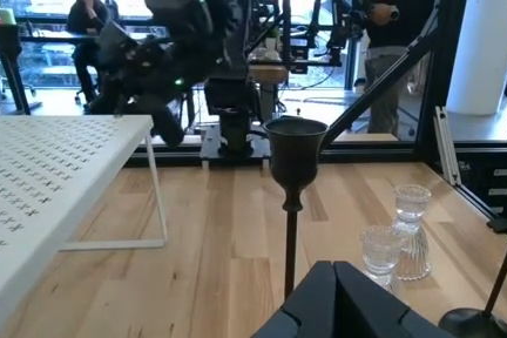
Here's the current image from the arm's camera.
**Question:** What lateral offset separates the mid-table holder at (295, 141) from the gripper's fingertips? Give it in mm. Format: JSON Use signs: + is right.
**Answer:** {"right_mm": -13}

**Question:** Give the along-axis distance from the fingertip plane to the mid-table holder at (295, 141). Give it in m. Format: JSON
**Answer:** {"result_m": 0.081}

